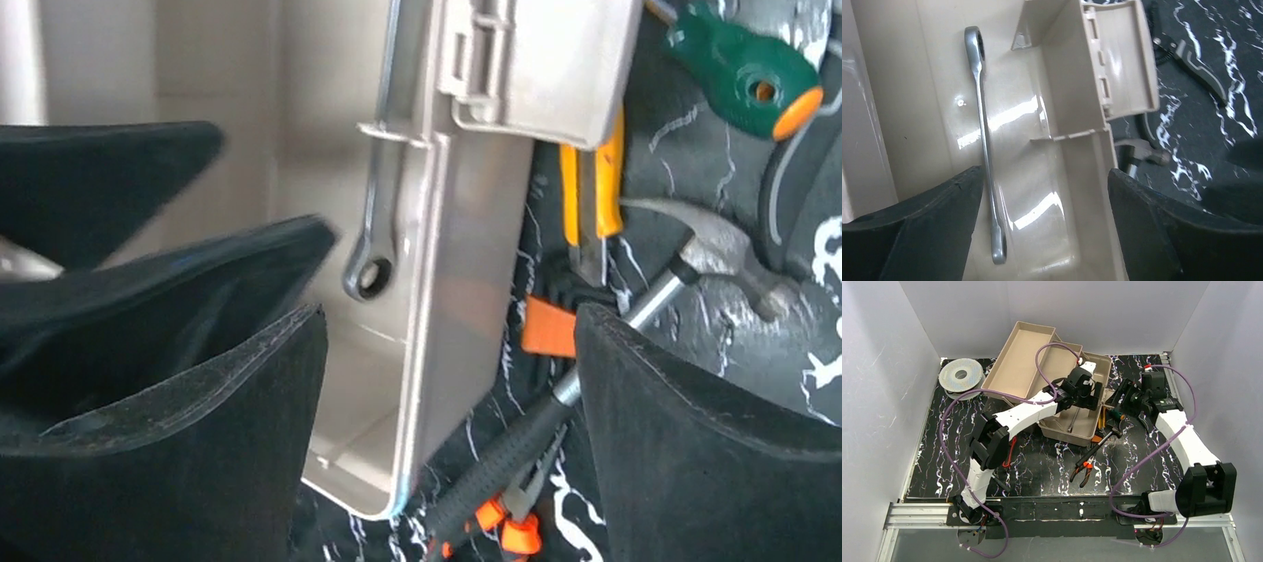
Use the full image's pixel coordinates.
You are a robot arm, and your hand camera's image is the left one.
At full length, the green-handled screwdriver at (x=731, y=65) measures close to 2.4 inches.
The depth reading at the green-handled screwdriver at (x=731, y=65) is 8.5 inches.
